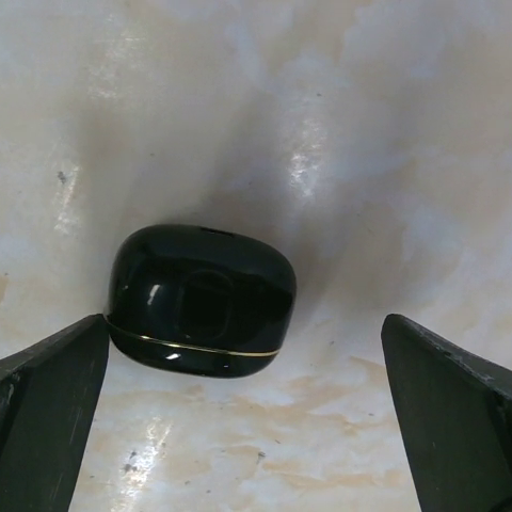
Operator: sideways offset the glossy black gold-rimmed charging case seen at column 202, row 287 vs gripper
In cm, please.
Robot: Best guess: 1.1 centimeters left.
Operator: Let me know the depth of the glossy black gold-rimmed charging case seen at column 202, row 287. In cm, please.
Robot: 12.3 centimeters.
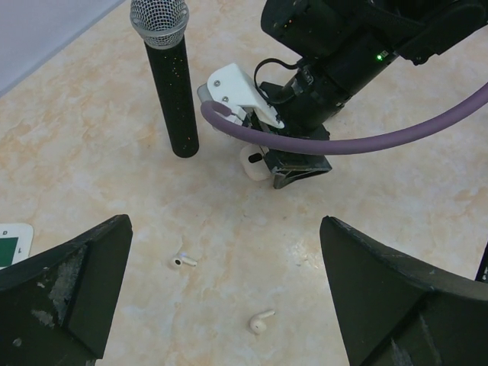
Operator: sideways offset the tall black microphone seen at column 157, row 15 vs gripper
In cm, please.
Robot: Best guess: 5.5 centimeters left.
Operator: Let me know the depth of the tall black microphone seen at column 157, row 15. In cm, please.
Robot: 27.6 centimeters.
